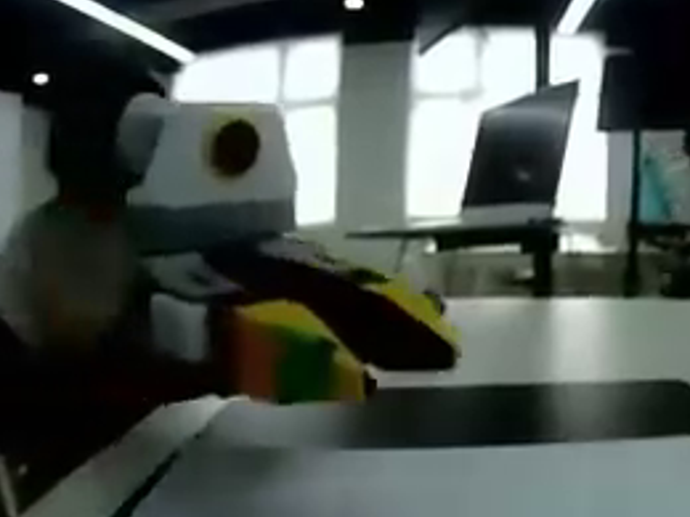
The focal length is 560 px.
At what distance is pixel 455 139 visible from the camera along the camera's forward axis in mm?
4553

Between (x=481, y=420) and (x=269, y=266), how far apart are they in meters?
0.154

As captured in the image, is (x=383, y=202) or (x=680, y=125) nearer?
(x=680, y=125)

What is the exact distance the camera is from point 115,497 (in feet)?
0.813

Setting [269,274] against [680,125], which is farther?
[680,125]

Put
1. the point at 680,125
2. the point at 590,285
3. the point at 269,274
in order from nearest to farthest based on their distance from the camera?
the point at 269,274 → the point at 680,125 → the point at 590,285

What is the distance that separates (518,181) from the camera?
95.0cm

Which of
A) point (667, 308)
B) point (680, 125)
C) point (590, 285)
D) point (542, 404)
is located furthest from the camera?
point (590, 285)

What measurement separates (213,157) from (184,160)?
14 mm

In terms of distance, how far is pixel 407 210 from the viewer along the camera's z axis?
15.337 feet

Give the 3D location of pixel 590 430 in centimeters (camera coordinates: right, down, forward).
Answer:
(13.2, 9.4, 27.3)

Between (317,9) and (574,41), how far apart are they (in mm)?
2151

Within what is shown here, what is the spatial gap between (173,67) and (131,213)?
17.579ft

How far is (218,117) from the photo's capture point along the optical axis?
9.82 inches

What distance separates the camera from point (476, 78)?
176.71 inches

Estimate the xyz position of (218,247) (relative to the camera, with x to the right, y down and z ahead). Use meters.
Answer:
(-0.059, -0.007, 0.257)

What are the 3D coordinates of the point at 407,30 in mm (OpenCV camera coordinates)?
(389, -1975, 4600)

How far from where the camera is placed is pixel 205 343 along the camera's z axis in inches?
7.45

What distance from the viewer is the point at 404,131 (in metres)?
4.651

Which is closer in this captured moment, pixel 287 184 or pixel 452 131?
pixel 287 184

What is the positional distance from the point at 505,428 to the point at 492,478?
0.067m

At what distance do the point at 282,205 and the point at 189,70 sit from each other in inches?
206.96

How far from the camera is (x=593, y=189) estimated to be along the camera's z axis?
4.071 m
